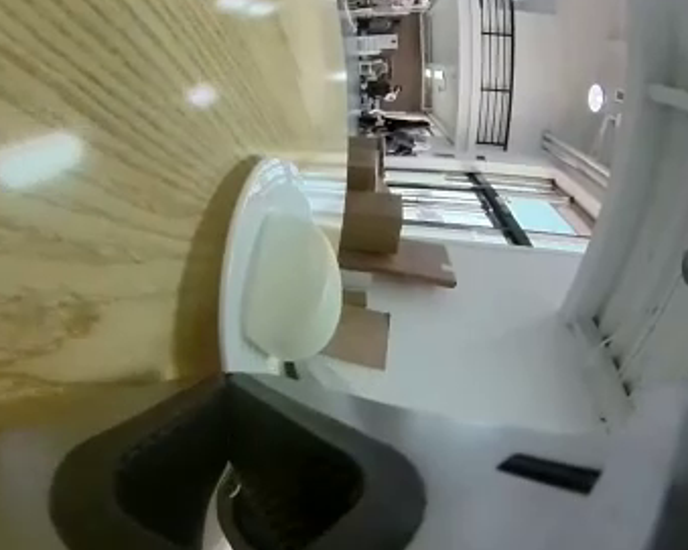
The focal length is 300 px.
The camera depth at the surface at (x=400, y=67) is 5.71 m.
Of the surface at (x=380, y=329) and the surface at (x=100, y=153), the more distant from the viewpoint is the surface at (x=380, y=329).
The range from the camera to the surface at (x=360, y=325) is 2.54 m.
Looking at the surface at (x=374, y=37) and the surface at (x=161, y=11), the one further back is the surface at (x=374, y=37).
The camera sees the surface at (x=400, y=299) at a depth of 2.82 m.
